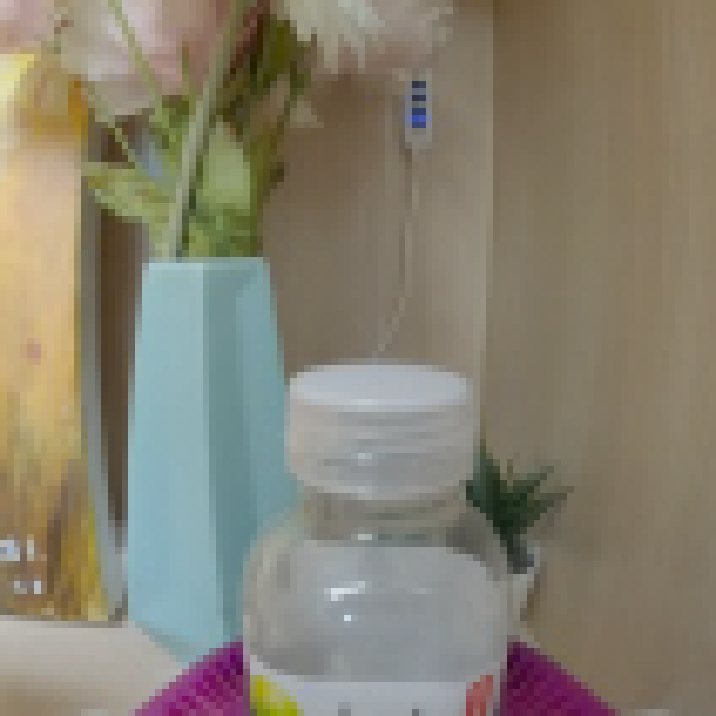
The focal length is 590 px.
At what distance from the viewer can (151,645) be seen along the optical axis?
0.933 ft

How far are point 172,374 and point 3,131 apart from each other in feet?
0.652

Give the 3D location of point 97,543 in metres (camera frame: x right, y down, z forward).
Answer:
(-0.142, 0.098, 0.288)

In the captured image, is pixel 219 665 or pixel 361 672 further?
pixel 219 665

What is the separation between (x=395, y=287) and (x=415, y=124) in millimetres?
107

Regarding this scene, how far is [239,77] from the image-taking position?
8.41 inches

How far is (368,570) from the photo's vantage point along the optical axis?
98mm

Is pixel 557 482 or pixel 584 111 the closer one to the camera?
pixel 584 111

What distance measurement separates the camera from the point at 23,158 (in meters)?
0.278

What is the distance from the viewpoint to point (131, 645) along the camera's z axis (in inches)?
11.11

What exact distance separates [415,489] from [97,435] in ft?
0.819

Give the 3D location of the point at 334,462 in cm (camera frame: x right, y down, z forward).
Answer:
(-0.4, 1.8, 10.1)

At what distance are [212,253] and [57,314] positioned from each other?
11.6 cm

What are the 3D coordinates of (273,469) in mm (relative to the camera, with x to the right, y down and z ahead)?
(-35, 45, 239)

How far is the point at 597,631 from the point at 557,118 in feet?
0.817

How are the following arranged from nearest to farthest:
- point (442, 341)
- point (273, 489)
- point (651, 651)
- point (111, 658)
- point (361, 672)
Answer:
point (361, 672)
point (651, 651)
point (273, 489)
point (111, 658)
point (442, 341)

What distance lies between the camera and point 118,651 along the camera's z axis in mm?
275

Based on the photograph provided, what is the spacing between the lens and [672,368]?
7.40 inches

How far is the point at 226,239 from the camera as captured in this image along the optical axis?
0.739ft

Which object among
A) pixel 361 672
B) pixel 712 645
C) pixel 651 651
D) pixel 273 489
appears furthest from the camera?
pixel 273 489

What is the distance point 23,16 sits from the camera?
19.5 cm

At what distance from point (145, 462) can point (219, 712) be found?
145 millimetres

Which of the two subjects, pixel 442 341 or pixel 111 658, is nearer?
pixel 111 658
